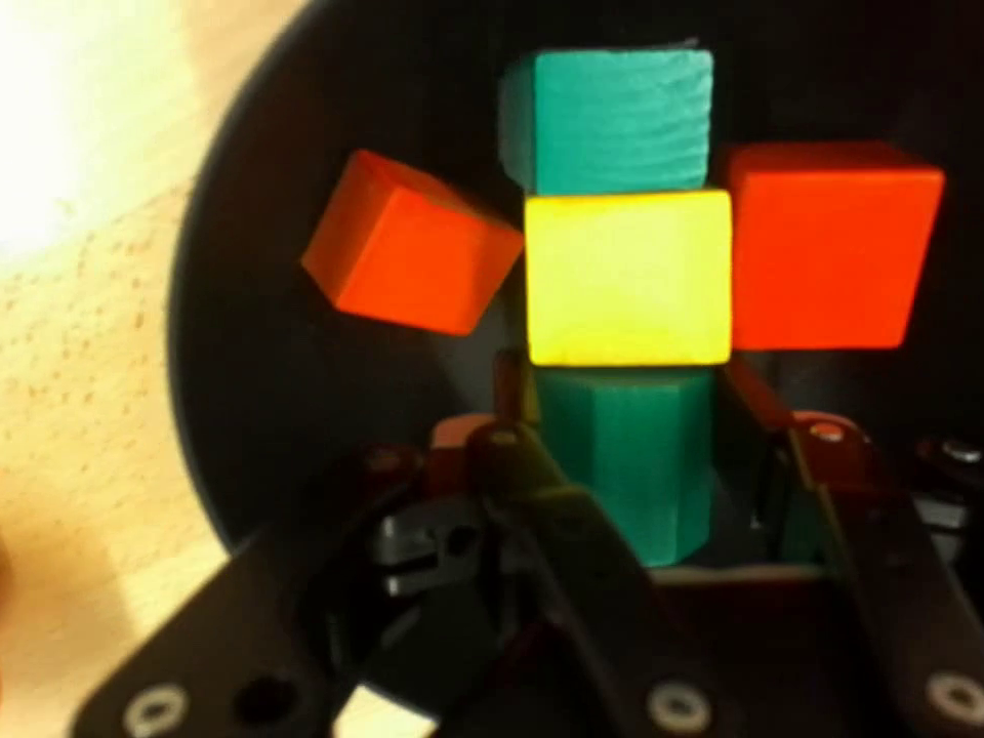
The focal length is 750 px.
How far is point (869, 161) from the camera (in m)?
0.146
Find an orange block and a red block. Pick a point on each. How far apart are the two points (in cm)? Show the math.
Orange block: pixel (426, 256), depth: about 14.8 cm
Red block: pixel (830, 260), depth: about 14.5 cm
Offset across the image: about 7.8 cm
Depth offset = 14.8 - 14.5 = 0.3 cm
Total distance = sqrt(offset across the image^2 + depth offset^2) = sqrt(7.8^2 + 0.3^2) = 7.8 cm
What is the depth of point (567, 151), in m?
0.135
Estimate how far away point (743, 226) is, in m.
0.142
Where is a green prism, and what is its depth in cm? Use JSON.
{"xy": [645, 473], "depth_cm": 14.6}
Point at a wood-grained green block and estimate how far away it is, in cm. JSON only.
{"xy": [624, 123], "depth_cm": 13.4}
